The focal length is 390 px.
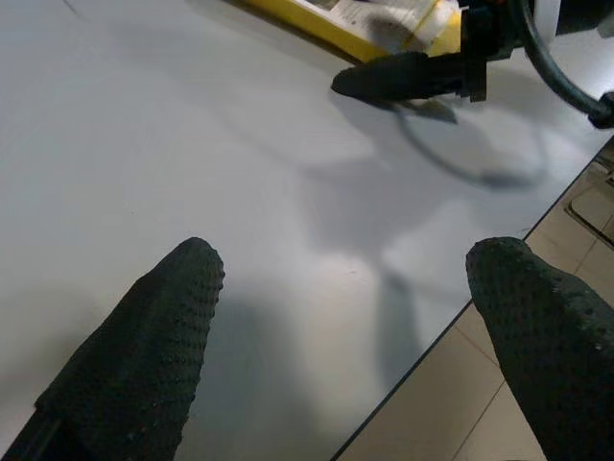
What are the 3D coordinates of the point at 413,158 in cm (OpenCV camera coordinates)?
(5.7, -3.9, 20.9)

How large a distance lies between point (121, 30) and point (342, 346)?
219 mm

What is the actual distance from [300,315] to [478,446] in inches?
34.39

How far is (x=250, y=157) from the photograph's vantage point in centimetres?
18.5

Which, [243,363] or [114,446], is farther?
[243,363]

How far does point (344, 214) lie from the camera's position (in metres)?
0.175

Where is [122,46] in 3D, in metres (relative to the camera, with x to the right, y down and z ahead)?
(-0.105, -0.104, 0.218)

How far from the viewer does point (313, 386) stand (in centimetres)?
12.7

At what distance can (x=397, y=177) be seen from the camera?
198mm

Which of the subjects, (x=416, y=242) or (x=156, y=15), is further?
(x=156, y=15)

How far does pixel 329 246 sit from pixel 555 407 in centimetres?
10.5

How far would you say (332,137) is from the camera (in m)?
0.206

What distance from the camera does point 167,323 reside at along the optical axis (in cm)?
6.8

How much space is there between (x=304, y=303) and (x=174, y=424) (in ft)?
0.258

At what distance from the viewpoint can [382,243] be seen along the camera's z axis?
170mm

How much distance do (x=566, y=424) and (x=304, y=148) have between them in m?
0.158

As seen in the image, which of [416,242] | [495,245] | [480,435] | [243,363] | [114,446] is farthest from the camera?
[480,435]

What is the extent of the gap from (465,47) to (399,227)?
10.1cm

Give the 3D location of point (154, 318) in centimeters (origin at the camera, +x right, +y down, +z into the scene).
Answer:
(-2.6, 1.5, 6.6)

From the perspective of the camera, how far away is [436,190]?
199 millimetres

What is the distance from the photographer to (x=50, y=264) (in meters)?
0.133

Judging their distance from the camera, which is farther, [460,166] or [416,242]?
[460,166]

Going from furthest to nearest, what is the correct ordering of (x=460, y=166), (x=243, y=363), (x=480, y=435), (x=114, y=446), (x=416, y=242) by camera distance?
(x=480, y=435) > (x=460, y=166) > (x=416, y=242) > (x=243, y=363) > (x=114, y=446)
